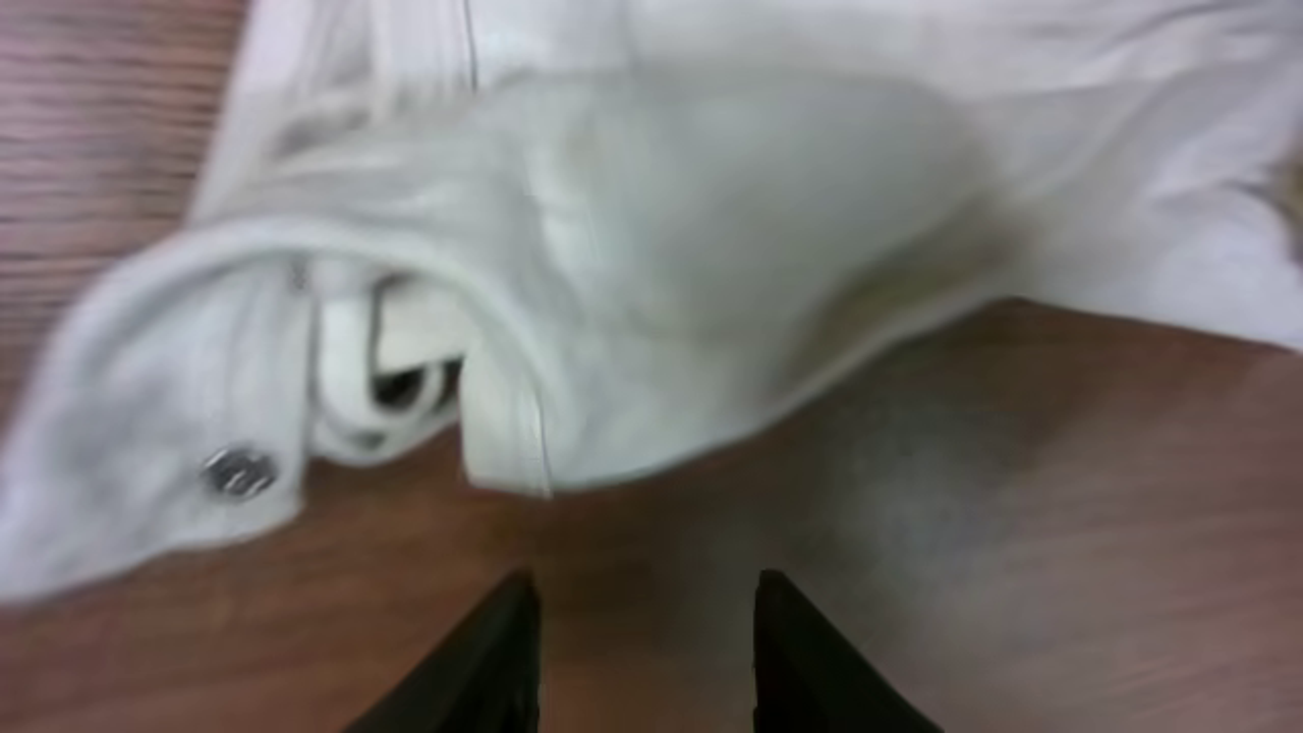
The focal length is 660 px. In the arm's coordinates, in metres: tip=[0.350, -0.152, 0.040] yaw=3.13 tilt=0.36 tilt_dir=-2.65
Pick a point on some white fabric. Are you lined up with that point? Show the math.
White fabric: pixel (648, 237)
Going straight down, the gripper lands at: (576, 464)
Error right in the picture ≈ 0.016 m
Error up in the picture ≈ 0.047 m
Picture right, in the arm's axes = (cos(yaw), sin(yaw)) = (cos(3.13), sin(3.13)) = (-1.000, 0.012)
Picture up, in the arm's axes = (-sin(yaw), cos(yaw)) = (-0.012, -1.000)
Move = error right × picture right + error up × picture up = 0.016 × (-1.000, 0.012) + 0.047 × (-0.012, -1.000) = (-0.017, -0.047) m
New position = tip + move = (0.350, -0.152) + (-0.017, -0.047) = (0.333, -0.199) m
Distance to move = √((-0.017)² + (-0.047)²) = 0.050 m
Lined up (within 0.02 m)? 0.050 ≥ 0.02, so no
